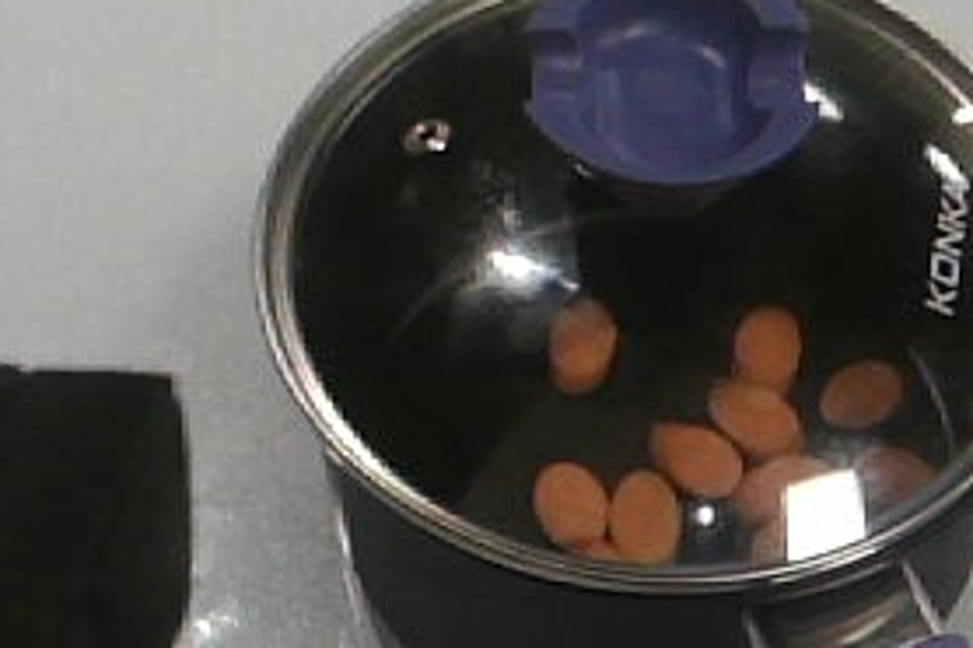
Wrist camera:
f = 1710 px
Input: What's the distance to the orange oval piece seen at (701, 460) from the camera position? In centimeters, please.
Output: Somewhere near 41.6 centimeters.
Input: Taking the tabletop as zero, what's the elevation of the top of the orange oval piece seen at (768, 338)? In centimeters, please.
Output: Its top is 1.8 centimeters up.
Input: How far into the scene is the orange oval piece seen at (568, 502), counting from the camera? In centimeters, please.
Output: That's 41.1 centimeters.
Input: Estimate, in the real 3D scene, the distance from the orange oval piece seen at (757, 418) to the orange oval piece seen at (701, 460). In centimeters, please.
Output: Somewhere around 1.8 centimeters.
